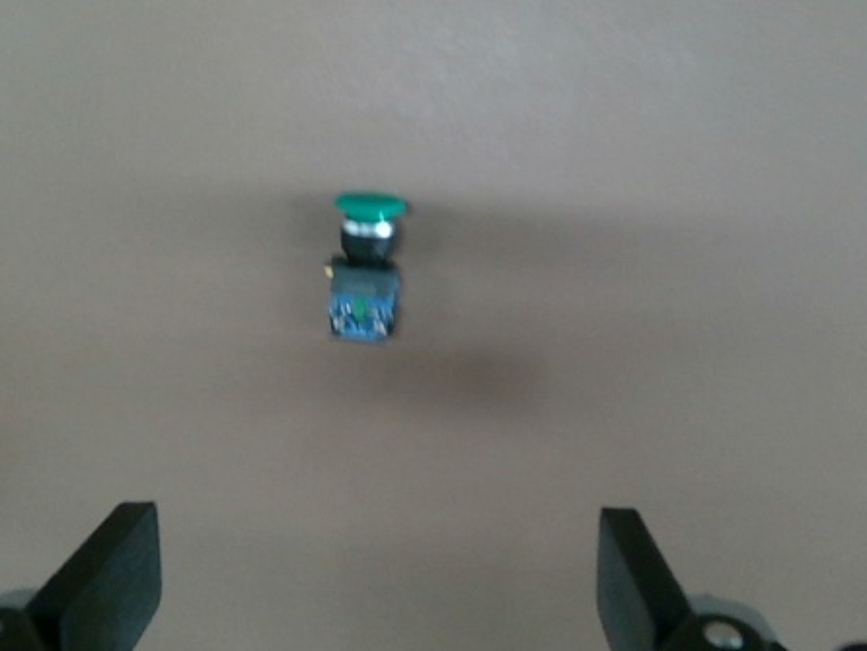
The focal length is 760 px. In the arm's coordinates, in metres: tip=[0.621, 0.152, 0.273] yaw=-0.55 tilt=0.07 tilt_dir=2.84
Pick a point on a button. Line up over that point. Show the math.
Button: pixel (367, 260)
Spot straight below the gripper: (445, 293)
Gap right in the image ~ -0.041 m
Gap up in the image ~ 0.023 m
Image right, in the arm's axes = (cos(yaw), sin(yaw)) = (cos(-0.55), sin(-0.55)) = (0.853, -0.523)
Image up, in the arm's axes = (-sin(yaw), cos(yaw)) = (0.523, 0.853)
Move = gap right * image right + gap up * image up = -0.041 * (0.853, -0.523) + 0.023 * (0.523, 0.853) = (-0.023, 0.041) m
New position = tip + move = (0.621, 0.152) + (-0.023, 0.041) = (0.598, 0.193) m
Distance to move = sqrt((-0.023)**2 + 0.041**2) = 0.047 m
Lined up before moving (within 0.02 m)? 0.047 >= 0.02, so no
